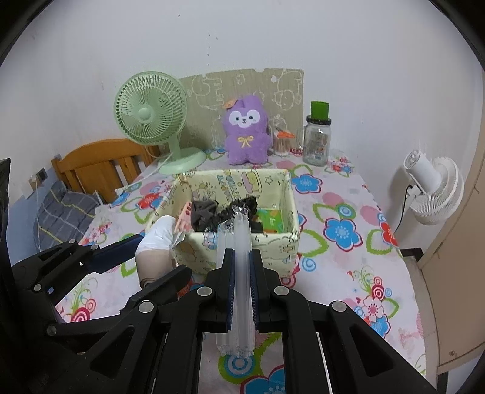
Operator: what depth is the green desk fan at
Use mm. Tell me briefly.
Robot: Depth: 369 mm.
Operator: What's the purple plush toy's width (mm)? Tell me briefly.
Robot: Probably around 121 mm.
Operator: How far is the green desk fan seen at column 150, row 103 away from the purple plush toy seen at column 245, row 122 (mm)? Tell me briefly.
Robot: Around 269 mm, point to point.
